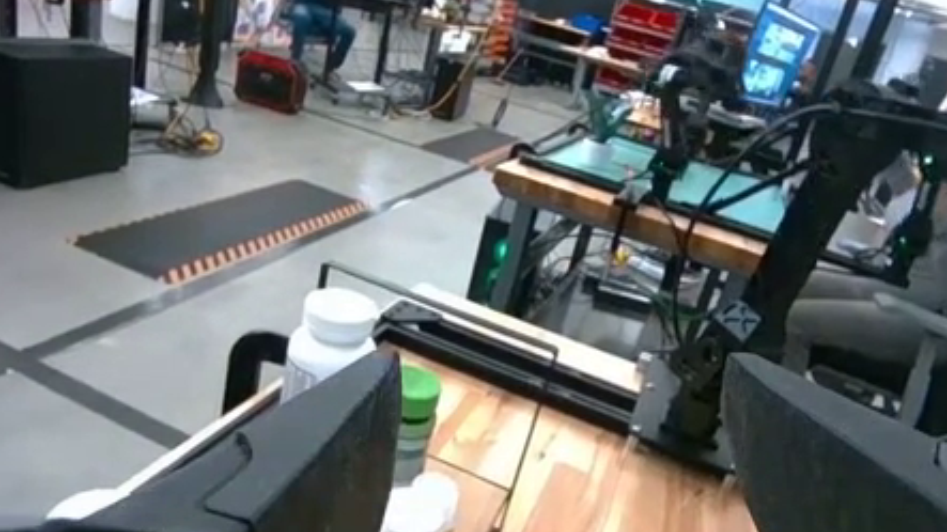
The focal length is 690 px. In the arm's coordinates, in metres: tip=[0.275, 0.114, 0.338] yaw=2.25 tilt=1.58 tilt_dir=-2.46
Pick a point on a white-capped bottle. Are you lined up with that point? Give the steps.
White-capped bottle: pixel (332, 338)
Spot straight below the gripper: below the picture
Error right in the picture ≈ -0.099 m
Error up in the picture ≈ 0.350 m
Picture right, in the arm's axes = (cos(yaw), sin(yaw)) = (cos(2.25), sin(2.25)) = (-0.628, 0.778)
Picture up, in the arm's axes = (-sin(yaw), cos(yaw)) = (-0.778, -0.628)
Move = error right × picture right + error up × picture up = -0.099 × (-0.628, 0.778) + 0.350 × (-0.778, -0.628) = (-0.210, -0.297) m
Goal = tip + move = (0.275, 0.114) + (-0.210, -0.297) = (0.065, -0.183) m
Length of the move = √((-0.210)² + (-0.297)²) = 0.364 m
Lined up (within 0.02 m)? 0.364 ≥ 0.02, so no
